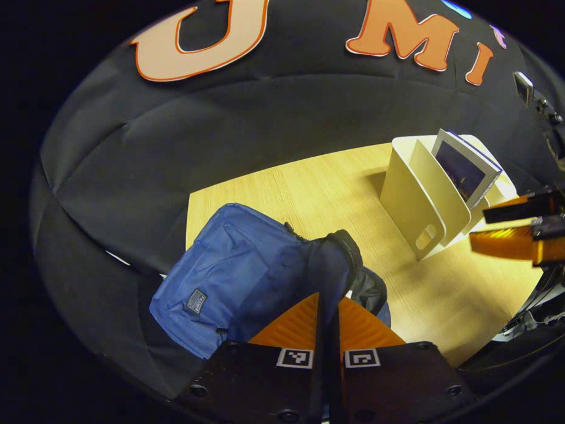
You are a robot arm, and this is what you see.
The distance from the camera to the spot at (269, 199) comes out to 518 mm.
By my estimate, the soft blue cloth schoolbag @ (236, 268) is 302 mm from the camera.
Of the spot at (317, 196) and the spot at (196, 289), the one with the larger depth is the spot at (317, 196).
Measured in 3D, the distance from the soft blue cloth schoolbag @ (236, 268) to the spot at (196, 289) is 82 mm.
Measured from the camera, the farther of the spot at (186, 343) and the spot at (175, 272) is the spot at (175, 272).
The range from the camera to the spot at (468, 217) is 239 mm.
